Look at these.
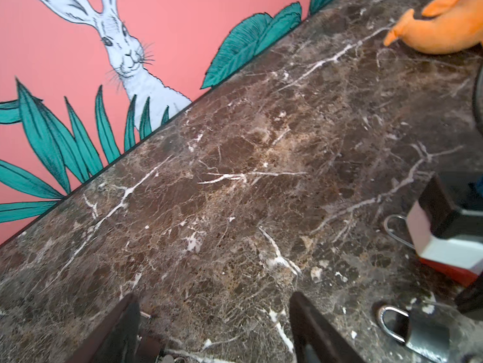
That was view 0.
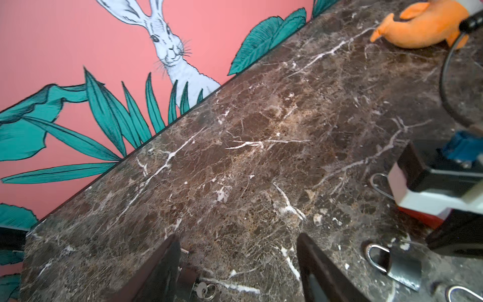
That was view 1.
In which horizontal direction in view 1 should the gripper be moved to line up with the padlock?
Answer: Right.
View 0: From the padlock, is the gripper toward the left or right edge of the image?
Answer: Left.
